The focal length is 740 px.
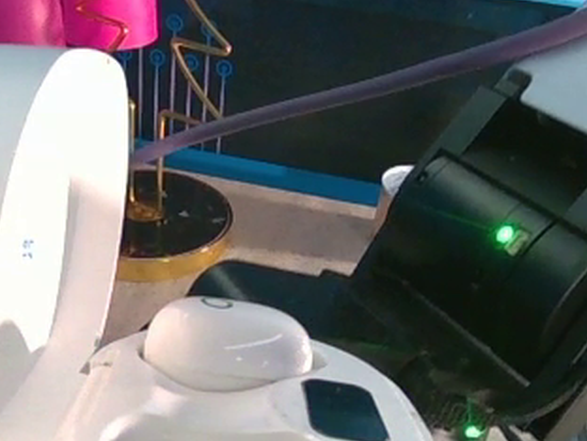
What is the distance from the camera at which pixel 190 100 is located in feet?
2.547

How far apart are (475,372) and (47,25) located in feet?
1.430

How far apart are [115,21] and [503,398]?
0.454 meters

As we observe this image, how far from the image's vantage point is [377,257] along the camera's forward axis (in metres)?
0.254

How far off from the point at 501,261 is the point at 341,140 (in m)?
0.564

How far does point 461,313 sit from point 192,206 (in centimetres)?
45.0

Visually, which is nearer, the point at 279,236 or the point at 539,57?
the point at 539,57

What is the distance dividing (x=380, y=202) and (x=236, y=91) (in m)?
0.220

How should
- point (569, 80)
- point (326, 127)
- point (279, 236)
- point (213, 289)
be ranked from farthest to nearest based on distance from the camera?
point (326, 127), point (279, 236), point (569, 80), point (213, 289)

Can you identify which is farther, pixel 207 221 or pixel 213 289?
pixel 207 221

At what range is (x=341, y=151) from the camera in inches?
30.49

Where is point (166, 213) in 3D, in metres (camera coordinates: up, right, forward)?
(0.006, -0.111, 0.634)

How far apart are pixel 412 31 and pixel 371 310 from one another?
53.2 centimetres

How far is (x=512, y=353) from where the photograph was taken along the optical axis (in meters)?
0.212

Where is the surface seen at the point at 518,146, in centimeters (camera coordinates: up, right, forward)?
(2.3, 6.8, 22.9)

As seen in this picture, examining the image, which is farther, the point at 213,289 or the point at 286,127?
the point at 286,127

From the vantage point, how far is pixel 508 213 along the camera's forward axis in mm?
216

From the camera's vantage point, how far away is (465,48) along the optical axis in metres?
0.699

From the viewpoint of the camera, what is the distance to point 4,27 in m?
0.512

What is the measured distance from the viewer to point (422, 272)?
0.237 metres

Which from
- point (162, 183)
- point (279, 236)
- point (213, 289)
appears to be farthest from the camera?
point (279, 236)

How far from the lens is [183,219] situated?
63.1 centimetres

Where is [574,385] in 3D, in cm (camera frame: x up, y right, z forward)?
(-4.5, 7.6, 20.3)
